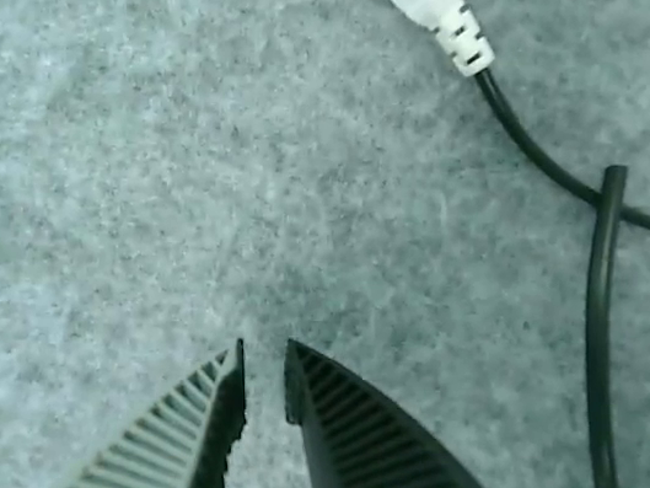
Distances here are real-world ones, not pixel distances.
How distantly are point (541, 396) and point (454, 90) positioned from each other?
78 mm

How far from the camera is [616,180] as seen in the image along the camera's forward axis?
0.13 m

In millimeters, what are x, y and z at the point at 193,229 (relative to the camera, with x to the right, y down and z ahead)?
(-32, -4, 133)

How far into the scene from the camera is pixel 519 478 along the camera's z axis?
0.463 ft

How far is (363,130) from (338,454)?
2.99 inches

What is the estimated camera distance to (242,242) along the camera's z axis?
0.13m

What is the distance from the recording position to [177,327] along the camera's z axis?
0.437 feet

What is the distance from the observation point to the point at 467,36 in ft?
0.42

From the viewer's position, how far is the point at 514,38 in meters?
0.14

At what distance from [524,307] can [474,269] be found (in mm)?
15

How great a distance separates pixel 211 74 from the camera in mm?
132

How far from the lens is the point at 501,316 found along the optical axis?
0.458 ft

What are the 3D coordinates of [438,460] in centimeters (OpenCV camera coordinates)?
(1.8, 3.4, 8.8)

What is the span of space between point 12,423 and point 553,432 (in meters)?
0.13

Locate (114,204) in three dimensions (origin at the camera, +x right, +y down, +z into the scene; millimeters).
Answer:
(-50, -9, 131)

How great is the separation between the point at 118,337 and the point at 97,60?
6.6 centimetres

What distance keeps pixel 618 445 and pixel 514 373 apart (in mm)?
32

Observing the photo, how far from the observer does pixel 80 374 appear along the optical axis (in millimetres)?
132
